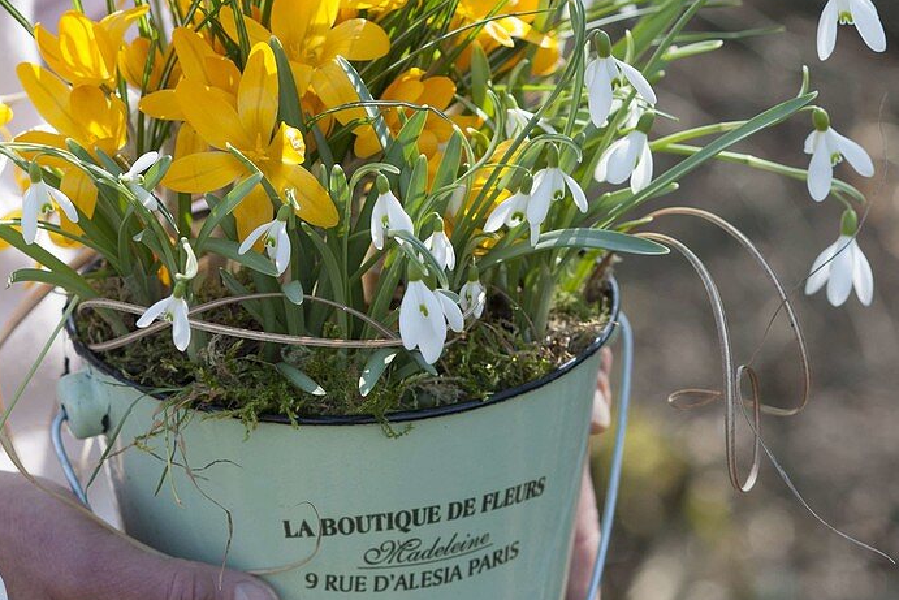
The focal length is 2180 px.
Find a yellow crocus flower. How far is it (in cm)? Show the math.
Location: (250, 141)
Endpoints: (190, 78), (320, 227)
Apparent size = √((320 - 190)² + (227 - 78)²) = 198 px
Real size ≈ 5.6 cm
Depth = focal length × real size / apparent size = 2180 × 5.6 / 198 = 61.7 cm
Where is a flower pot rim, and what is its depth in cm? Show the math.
Location: (368, 418)
Endpoints: (68, 371), (605, 345)
Apparent size = √((605 - 68)² + (371 - 345)²) = 538 px
Real size ≈ 16.7 cm
Depth = focal length × real size / apparent size = 2180 × 16.7 / 538 = 67.7 cm
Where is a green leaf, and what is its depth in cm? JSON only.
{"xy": [4, 232], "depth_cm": 63.8}
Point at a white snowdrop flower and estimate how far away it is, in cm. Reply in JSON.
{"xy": [848, 14], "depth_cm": 62.4}
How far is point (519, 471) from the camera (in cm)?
67.2
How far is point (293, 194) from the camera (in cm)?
60.5
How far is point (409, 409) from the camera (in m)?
0.65
